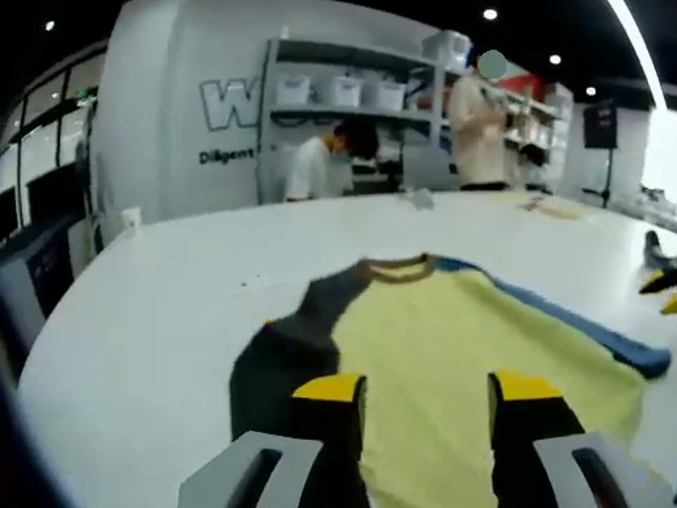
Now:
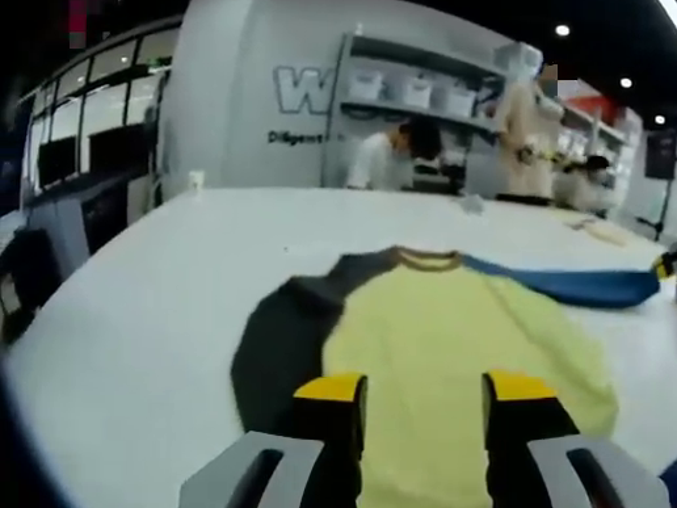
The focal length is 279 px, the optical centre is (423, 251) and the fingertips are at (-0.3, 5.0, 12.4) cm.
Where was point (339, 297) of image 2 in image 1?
[324, 335]
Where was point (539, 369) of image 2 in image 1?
[542, 368]
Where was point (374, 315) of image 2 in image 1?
[362, 343]
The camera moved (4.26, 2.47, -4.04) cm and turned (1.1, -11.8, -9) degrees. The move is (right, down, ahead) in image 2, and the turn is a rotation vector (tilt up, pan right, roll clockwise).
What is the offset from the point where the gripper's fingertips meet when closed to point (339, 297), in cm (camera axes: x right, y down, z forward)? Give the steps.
In image 1: (324, 335)
Lens distortion: too large to triangulate
Estimated depth ~ 33.6 cm
Right of the camera ~ -10.6 cm
Down from the camera ~ 5.8 cm
From the fingertips = (right, down, depth) - fingertips = (-10.6, 5.8, 33.6) - (-0.3, 5.0, 12.4) = (-10.3, 0.8, 21.2) cm
Between the fingers? no
